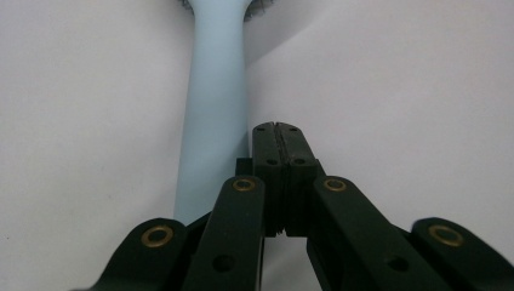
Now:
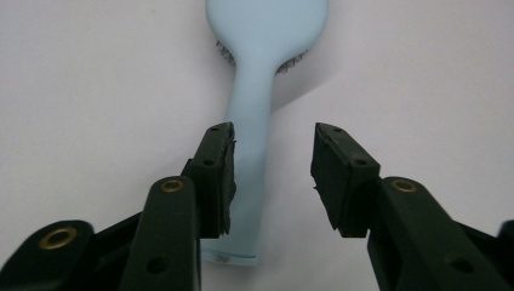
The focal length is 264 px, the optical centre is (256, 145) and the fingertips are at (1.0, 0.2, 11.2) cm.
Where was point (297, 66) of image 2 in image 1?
[276, 3]
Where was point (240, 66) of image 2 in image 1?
[200, 19]
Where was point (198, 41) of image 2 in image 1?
out of view
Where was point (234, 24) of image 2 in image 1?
out of view
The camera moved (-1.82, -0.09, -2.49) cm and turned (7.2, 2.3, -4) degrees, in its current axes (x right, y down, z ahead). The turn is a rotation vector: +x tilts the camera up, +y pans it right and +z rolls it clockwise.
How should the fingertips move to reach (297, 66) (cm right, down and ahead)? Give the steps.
In image 1: (276, 3)
Lens distortion: small
With the camera's turn undone = (276, 3) rotated by (-7.2, -2.3, 4) degrees = (273, 45)
Parallax in x = 273 - 297 = -24 px
Pixels from centre = 273 - 256 = 17 px
Depth = (focal length * move right - pixels from centre * move ahead) / parallax = (264 * (-1.82) - 17 * (-2.49)) / (-24) = (-480.48 - (-42.33)) / (-24) = -438.15 / (-24) = 18.3 cm
Right of the camera = (x - centre x) * depth / focal length = (297 - 256) * 18.3 / 264 = 2.8 cm
Down from the camera = (y - centre y) * depth / focal length = (66 - 145) * 18.3 / 264 = -5.5 cm
Offset = (right, down, depth) - fingertips = (2.8, -5.5, 18.3) - (1.0, 0.2, 11.2) = (1.8, -5.7, 7.1) cm
Between the fingers? no
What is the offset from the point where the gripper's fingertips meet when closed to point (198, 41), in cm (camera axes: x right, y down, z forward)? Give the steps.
In image 1: out of view, so can't triangulate
Estimated depth ≈ 18.1 cm
Right of the camera = (x - centre x) * depth / focal length = (198 - 256) * 18.1 / 264 = -4.0 cm
Down from the camera = (y - centre y) * depth / focal length = (41 - 145) * 18.1 / 264 = -7.1 cm
Offset = (right, down, depth) - fingertips = (-4.0, -7.1, 18.1) - (1.0, 0.2, 11.2) = (-5.0, -7.3, 6.9) cm
Between the fingers? no
